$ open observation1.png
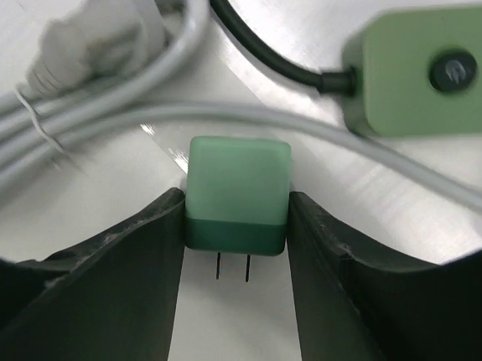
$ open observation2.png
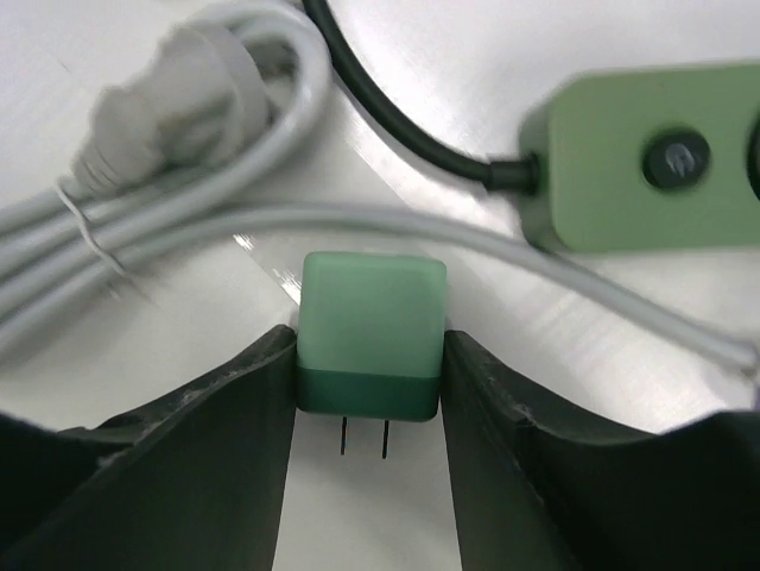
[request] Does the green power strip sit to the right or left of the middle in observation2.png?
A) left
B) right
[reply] B
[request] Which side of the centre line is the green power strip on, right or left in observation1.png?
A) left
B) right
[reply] B
